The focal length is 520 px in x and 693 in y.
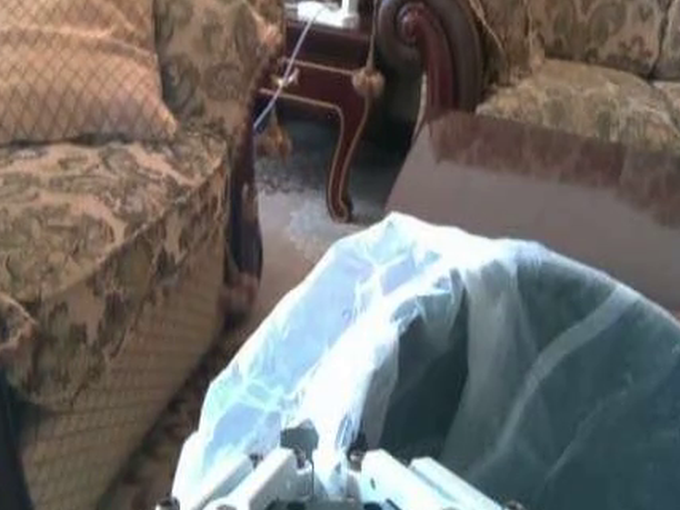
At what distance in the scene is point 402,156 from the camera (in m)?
1.739

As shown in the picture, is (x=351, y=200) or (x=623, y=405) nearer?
(x=623, y=405)

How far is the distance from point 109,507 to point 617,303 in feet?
3.211

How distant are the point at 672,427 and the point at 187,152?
0.891 metres

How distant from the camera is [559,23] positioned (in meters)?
1.888

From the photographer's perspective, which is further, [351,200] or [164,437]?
[351,200]

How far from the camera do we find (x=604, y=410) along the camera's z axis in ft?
0.804

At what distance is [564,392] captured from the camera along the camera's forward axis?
243mm

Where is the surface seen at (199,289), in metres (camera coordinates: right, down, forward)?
(-0.305, 0.055, 1.101)

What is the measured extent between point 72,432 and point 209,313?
41.6 centimetres

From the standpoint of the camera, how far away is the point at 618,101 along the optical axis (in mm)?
1489

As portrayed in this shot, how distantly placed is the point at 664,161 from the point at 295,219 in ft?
3.558

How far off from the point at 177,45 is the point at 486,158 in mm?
665

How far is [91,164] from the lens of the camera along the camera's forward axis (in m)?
0.868

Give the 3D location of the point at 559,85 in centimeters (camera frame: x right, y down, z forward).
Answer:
(63.6, -37.0, 156.6)

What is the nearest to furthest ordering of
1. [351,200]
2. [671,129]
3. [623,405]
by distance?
[623,405] → [671,129] → [351,200]

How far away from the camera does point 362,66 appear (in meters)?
1.642

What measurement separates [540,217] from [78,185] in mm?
720

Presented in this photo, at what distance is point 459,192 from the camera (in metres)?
0.811

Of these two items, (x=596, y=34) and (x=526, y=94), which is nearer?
(x=526, y=94)

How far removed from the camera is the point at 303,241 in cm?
169.7

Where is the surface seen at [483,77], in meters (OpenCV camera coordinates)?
(0.420, -0.394, 1.576)

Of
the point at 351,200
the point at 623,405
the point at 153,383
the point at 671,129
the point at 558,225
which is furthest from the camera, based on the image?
the point at 351,200
